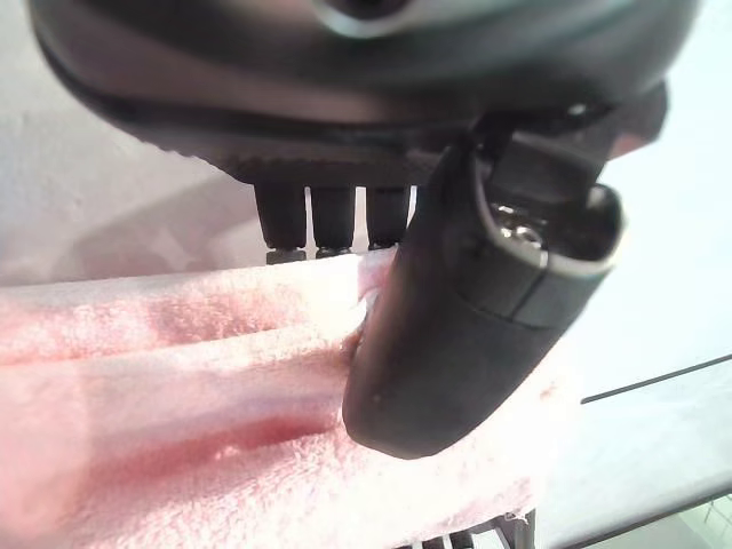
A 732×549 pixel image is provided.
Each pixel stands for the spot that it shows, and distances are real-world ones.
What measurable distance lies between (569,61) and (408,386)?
5.9 cm

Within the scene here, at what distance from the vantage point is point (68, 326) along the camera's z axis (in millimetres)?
104

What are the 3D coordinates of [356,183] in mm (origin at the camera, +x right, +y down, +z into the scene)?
(-3, -25, 85)

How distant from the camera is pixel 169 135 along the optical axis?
0.060 meters

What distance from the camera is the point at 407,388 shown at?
7.3cm

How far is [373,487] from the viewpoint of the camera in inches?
4.28

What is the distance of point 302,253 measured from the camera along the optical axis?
14.4 cm

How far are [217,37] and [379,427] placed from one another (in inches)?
3.20

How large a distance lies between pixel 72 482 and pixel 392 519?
0.103m

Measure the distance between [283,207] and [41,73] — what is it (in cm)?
14.1

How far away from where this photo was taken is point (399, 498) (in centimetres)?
11.2

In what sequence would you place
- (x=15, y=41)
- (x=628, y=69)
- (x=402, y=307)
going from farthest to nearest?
(x=15, y=41) > (x=402, y=307) > (x=628, y=69)

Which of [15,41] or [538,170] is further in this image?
[15,41]

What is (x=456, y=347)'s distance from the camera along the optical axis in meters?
0.060

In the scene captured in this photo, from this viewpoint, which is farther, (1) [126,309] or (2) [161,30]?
(1) [126,309]

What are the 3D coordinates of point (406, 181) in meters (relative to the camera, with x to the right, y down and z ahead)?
(0.009, -0.024, 0.079)

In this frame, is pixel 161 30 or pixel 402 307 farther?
pixel 402 307

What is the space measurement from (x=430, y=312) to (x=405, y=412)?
0.029m

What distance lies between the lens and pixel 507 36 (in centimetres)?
4.0

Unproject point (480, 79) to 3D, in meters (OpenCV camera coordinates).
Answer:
(0.015, -0.027, 0.045)

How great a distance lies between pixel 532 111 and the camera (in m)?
0.047

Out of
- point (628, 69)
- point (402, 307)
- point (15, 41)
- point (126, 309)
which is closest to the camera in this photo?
point (628, 69)
